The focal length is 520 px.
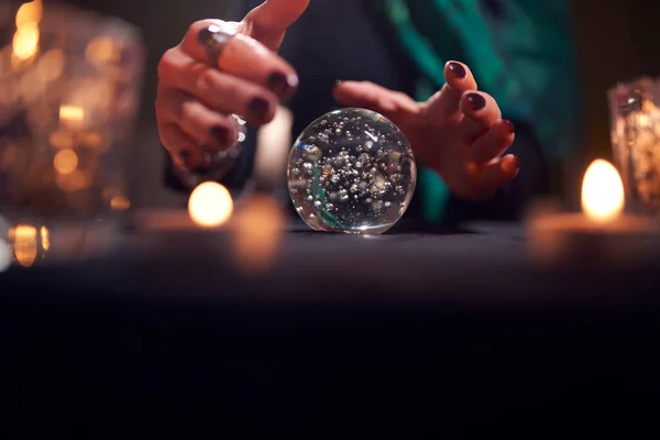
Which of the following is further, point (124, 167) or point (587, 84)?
point (587, 84)

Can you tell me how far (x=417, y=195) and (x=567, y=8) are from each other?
61 cm

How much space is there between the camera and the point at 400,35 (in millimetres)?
959

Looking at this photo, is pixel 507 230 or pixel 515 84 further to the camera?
pixel 515 84

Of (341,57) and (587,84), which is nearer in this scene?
(341,57)

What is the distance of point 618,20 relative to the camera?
1.40m

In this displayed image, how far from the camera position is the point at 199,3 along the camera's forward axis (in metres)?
1.36

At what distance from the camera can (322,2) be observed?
104 centimetres

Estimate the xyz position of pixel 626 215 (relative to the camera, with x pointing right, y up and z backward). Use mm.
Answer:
(461, 8, -808)

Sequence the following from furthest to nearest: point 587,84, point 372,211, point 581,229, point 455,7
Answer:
1. point 587,84
2. point 455,7
3. point 581,229
4. point 372,211

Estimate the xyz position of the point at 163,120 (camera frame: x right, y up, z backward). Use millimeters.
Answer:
(-198, 118, -616)

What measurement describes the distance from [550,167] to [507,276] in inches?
37.6

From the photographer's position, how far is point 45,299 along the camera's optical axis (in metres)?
0.22

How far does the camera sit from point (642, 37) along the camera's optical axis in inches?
55.0

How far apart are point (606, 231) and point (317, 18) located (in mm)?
759

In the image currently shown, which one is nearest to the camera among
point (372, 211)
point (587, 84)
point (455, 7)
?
point (372, 211)

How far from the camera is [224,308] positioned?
0.66ft

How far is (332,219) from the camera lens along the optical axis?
466 mm

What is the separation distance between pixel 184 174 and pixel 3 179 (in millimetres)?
355

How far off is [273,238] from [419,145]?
0.31 m

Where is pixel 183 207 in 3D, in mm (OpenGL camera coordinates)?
(-401, 35, -1417)

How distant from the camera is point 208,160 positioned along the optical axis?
0.69 m

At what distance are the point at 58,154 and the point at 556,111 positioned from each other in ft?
3.22
